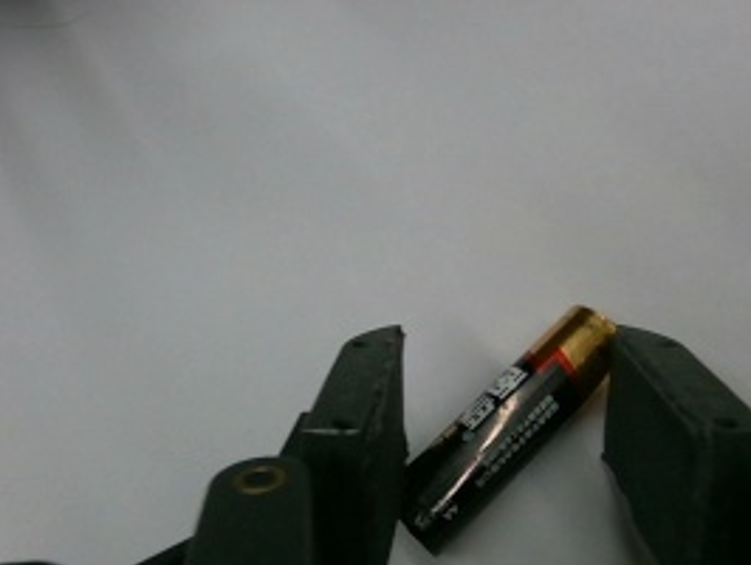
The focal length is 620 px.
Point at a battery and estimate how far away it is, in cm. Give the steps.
Position in the image: (489, 444)
Edges: (407, 525), (609, 323)
Size in pixels = √((609 − 407)² + (525 − 323)²) = 286 px
Actual size ≈ 4.6 cm
Depth = focal length × actual size ÷ size in pixels = 620 × 4.6 ÷ 286 = 10.0 cm
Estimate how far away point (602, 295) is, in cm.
12.4
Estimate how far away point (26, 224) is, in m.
0.151
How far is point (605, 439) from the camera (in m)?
0.106
